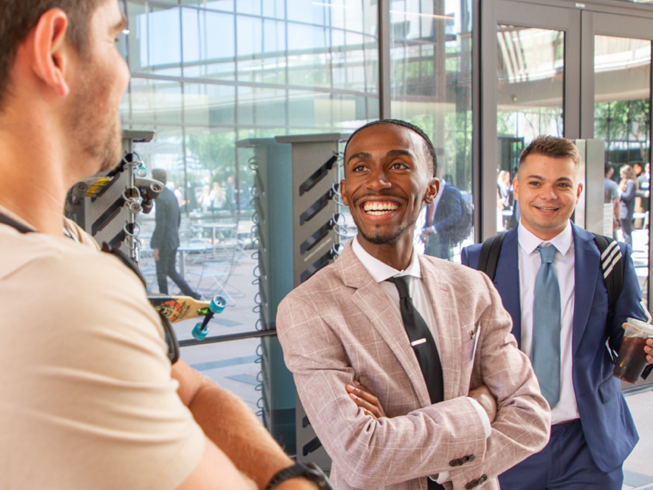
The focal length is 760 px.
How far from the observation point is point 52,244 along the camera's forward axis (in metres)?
0.53

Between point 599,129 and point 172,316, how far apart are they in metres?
4.90

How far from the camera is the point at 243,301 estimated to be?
4239 mm

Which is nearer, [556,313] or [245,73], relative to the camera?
[556,313]

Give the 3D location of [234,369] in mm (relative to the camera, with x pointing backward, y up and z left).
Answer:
(-4176, -686, 507)

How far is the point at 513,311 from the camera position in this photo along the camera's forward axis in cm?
235

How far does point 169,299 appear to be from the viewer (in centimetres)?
121

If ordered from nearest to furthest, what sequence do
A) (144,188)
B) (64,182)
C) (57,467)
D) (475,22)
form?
(57,467)
(64,182)
(144,188)
(475,22)

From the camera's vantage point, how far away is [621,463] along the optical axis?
220 cm

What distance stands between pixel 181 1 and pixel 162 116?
63cm

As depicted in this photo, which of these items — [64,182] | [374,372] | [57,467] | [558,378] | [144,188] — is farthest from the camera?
[144,188]

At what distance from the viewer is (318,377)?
144cm

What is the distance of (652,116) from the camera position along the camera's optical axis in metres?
5.74

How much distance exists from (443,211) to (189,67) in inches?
73.1

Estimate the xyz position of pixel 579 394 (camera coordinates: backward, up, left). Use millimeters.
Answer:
(-2219, -436, -736)

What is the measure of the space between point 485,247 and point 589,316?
15.3 inches

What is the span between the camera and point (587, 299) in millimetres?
2304

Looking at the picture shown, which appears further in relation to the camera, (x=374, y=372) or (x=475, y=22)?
(x=475, y=22)

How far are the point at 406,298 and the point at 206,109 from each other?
9.38 feet

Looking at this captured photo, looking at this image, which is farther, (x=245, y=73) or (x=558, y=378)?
(x=245, y=73)

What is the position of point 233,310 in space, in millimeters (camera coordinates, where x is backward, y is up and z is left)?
(-4180, -362, 515)

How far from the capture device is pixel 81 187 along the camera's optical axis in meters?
3.10

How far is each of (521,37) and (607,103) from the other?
876 millimetres
